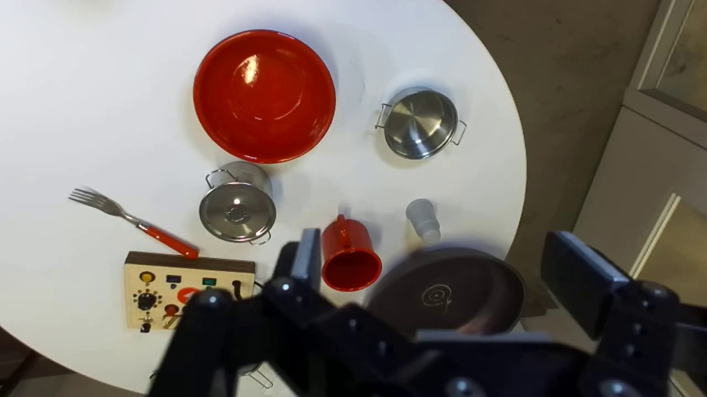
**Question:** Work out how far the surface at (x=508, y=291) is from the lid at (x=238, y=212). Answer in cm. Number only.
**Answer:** 50.7

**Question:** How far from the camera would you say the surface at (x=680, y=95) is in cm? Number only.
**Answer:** 141.4

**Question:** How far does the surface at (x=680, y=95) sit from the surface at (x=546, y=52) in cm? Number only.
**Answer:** 51.6

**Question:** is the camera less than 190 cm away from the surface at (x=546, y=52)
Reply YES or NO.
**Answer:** YES

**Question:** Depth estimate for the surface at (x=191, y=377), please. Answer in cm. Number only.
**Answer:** 8.3

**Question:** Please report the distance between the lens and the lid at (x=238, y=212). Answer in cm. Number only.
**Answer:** 54.1

